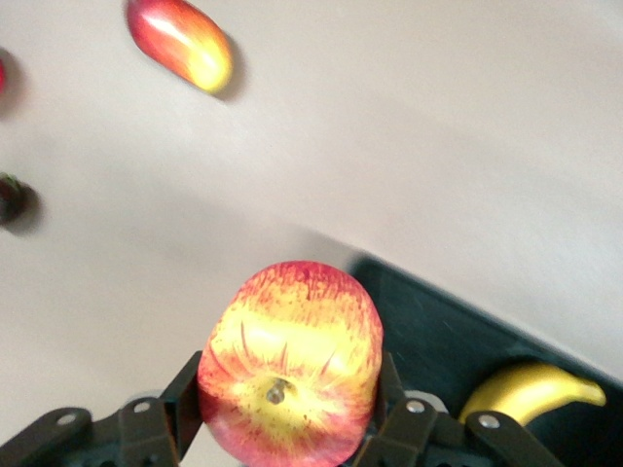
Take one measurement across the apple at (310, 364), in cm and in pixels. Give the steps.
True size ≈ 6.2 cm
Opposite edges: (200, 364), (381, 364)
Size in pixels = 381 - 200 = 181 px
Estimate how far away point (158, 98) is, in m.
0.40
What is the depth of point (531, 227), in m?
0.36
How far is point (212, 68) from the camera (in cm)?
35.3
